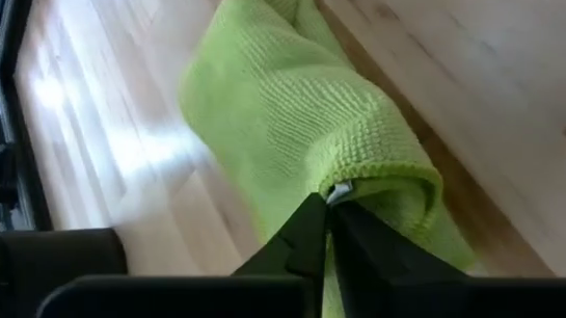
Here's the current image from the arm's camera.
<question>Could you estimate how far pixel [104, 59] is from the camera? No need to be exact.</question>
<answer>32 centimetres</answer>
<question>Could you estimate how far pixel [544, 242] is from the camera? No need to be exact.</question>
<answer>10 centimetres</answer>
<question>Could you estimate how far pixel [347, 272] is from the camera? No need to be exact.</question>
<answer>8 centimetres</answer>
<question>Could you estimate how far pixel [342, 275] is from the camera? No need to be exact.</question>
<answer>9 centimetres</answer>
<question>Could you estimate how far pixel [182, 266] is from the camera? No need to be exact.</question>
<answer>24 centimetres</answer>
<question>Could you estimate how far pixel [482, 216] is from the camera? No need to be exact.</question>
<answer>12 centimetres</answer>
